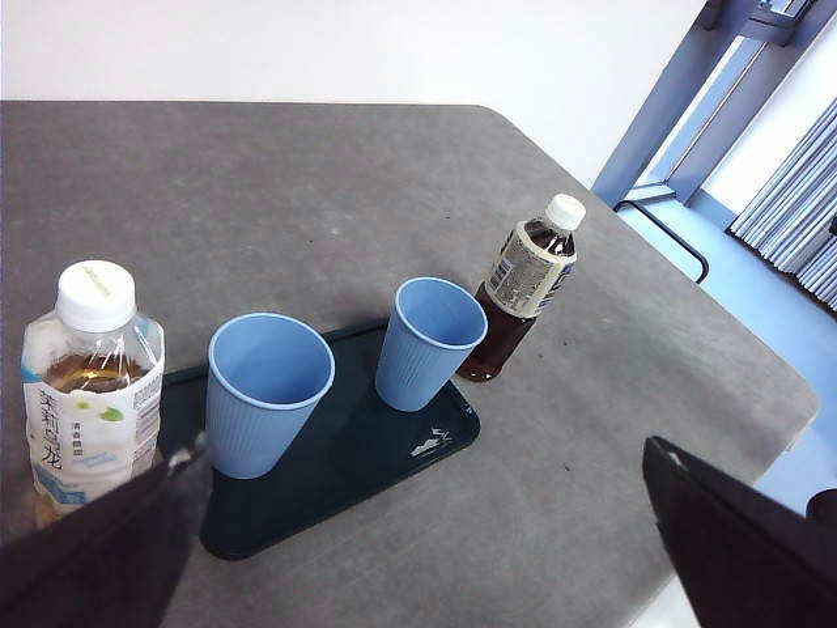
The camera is 0.420 meters above the tabletop.
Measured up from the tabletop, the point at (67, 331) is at 0.187 meters.
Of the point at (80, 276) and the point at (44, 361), the point at (44, 361) is lower.
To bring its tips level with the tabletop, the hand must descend 0.322 meters.
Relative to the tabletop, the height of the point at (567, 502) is 0.000 meters.
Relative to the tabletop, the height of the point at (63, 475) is 0.094 meters.
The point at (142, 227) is 0.000 meters above the tabletop.
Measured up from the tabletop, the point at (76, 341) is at 0.185 meters.
